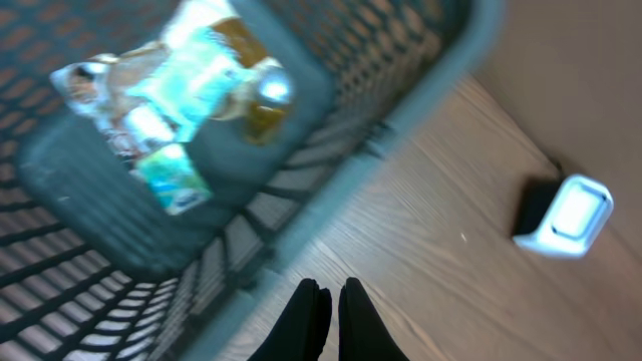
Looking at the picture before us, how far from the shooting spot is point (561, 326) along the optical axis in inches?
22.21

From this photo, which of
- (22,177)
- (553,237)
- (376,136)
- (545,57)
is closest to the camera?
(376,136)

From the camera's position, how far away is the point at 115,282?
1.127 ft

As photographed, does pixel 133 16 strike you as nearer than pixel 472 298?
Yes

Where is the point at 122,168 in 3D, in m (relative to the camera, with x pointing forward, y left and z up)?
(0.386, 0.237, 0.015)

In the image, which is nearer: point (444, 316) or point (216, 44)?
point (216, 44)

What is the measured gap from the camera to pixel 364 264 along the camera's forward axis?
1.592ft

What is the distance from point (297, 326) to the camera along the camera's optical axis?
0.066 meters

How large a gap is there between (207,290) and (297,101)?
288 mm

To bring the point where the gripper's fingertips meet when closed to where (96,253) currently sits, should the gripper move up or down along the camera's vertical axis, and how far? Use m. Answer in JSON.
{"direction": "down", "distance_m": 0.047}

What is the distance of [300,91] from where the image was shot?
44.9cm

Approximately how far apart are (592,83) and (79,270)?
0.651m

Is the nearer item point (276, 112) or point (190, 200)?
point (190, 200)

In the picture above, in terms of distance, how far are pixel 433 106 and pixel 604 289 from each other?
0.638 meters

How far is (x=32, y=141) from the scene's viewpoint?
36.0 centimetres

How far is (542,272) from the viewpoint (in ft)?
1.842

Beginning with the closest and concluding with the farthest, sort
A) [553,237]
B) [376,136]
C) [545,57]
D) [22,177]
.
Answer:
[376,136] → [22,177] → [545,57] → [553,237]

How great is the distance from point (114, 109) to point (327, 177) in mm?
290

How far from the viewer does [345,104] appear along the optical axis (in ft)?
1.338

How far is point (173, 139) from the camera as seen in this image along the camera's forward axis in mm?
363

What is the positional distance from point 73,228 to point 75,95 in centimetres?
14.7

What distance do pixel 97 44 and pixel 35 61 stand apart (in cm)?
6.3

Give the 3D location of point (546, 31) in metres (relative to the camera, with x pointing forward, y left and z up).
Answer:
(0.425, -0.296, 0.197)

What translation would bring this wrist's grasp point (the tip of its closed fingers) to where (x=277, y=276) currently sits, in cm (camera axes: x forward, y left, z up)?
(8.5, 2.4, -1.9)

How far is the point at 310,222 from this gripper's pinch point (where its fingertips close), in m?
0.093

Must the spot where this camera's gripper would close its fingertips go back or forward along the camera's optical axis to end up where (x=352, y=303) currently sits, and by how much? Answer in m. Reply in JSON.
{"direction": "back", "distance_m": 0.017}

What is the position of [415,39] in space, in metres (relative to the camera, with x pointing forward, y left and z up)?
(0.286, -0.083, 0.125)
